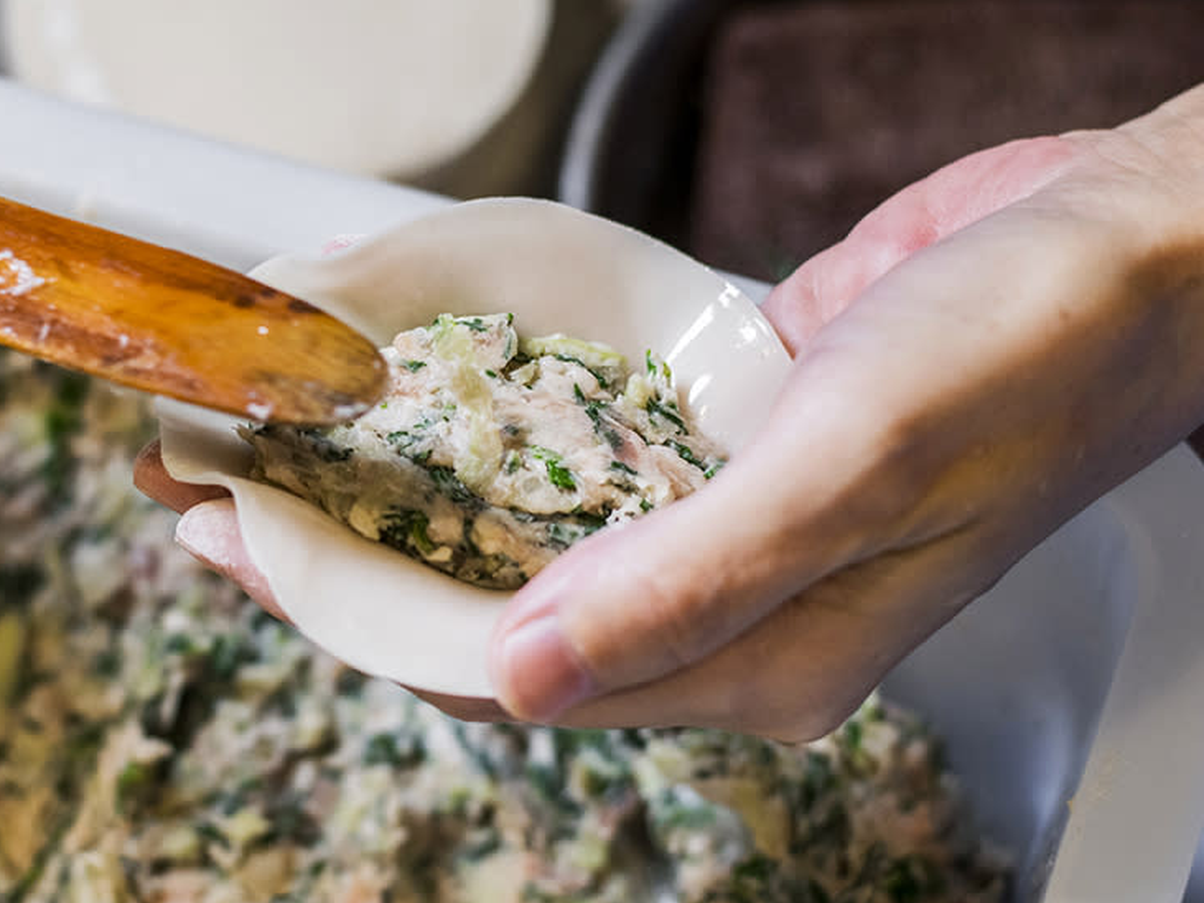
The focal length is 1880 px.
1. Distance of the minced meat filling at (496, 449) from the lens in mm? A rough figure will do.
282 mm.
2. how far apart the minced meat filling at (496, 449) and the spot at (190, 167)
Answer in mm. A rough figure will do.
104 mm.
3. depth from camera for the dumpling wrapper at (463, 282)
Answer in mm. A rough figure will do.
310 mm.
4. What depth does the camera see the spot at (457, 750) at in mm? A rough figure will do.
359 mm.
